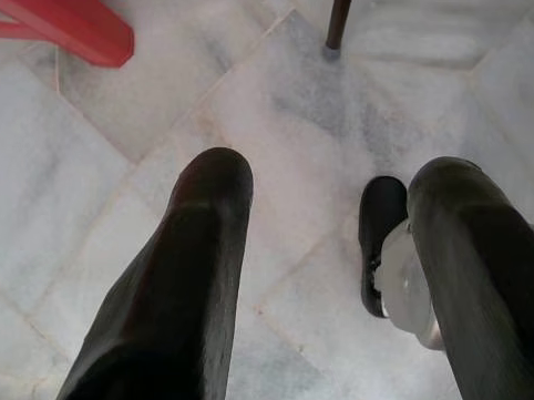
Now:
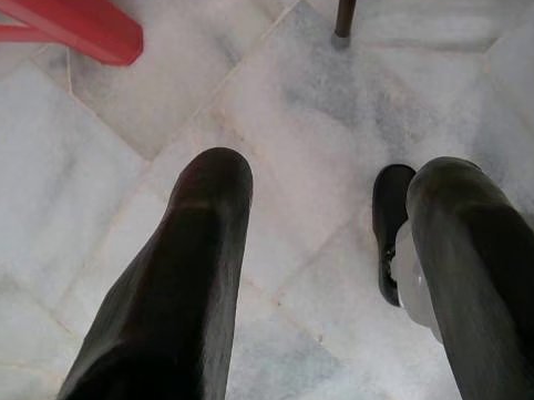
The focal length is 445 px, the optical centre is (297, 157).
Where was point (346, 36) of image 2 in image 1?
[336, 48]
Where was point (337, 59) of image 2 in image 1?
[327, 70]
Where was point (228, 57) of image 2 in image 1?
[219, 63]
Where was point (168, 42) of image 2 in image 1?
[160, 46]
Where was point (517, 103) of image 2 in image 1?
[501, 120]
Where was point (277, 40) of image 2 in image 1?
[268, 49]
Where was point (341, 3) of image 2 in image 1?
[333, 15]
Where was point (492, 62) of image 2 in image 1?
[477, 80]
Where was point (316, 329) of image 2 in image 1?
[297, 339]
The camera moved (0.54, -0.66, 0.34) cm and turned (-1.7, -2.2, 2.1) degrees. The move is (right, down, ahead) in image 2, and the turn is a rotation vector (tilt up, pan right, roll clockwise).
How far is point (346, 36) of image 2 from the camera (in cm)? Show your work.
Same point in image 1: (336, 48)
Lens distortion: small
Corrected for the turn = (336, 48) rotated by (1.7, 2.2, -2.1) degrees = (349, 32)
Parallax in y = 32 − 36 = -4 px, too small to triangulate
Depth ≈ 60.7 cm
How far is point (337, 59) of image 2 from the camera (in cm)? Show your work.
Same point in image 1: (327, 70)
Lens distortion: small
Corrected for the turn = (327, 70) rotated by (1.7, 2.2, -2.1) degrees = (341, 55)
Parallax in x = 341 − 337 = 4 px, too small to triangulate
Depth ≈ 63.5 cm
